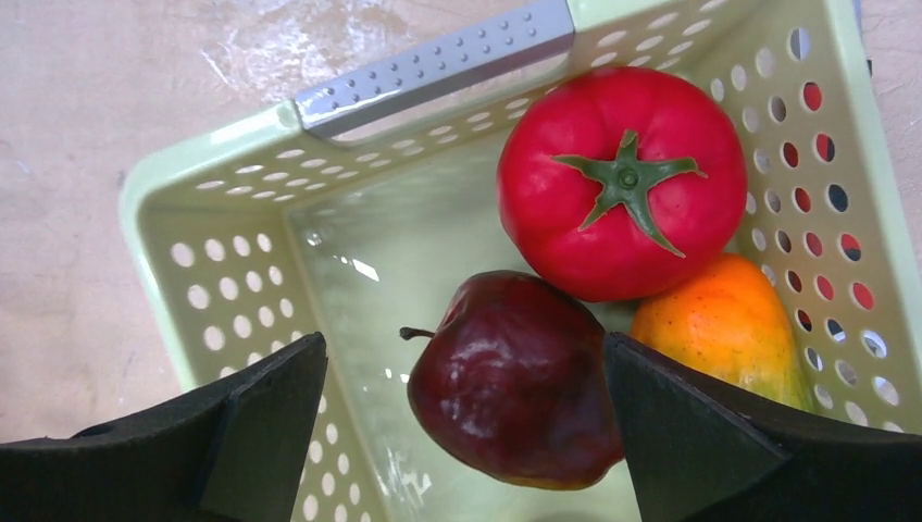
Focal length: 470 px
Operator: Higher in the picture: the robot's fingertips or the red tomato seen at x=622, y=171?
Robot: The red tomato seen at x=622, y=171.
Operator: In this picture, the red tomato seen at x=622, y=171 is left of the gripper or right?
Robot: Right.
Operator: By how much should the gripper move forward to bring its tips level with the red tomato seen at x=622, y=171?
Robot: 3.2 centimeters.
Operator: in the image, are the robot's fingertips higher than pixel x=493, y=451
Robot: Yes.
